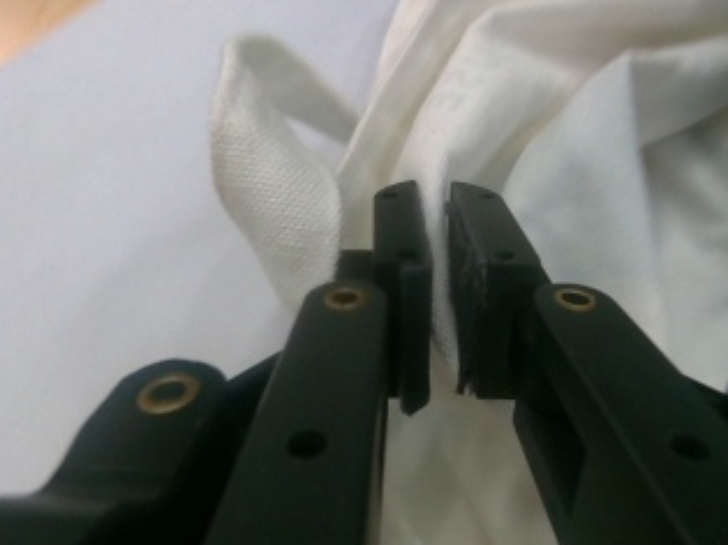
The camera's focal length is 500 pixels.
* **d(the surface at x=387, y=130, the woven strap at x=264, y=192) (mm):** 38
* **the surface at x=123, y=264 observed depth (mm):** 201
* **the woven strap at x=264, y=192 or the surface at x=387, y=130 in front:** woven strap at x=264, y=192
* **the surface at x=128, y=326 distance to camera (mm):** 187
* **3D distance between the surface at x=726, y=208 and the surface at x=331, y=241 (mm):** 140
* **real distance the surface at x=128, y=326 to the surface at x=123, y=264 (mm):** 28
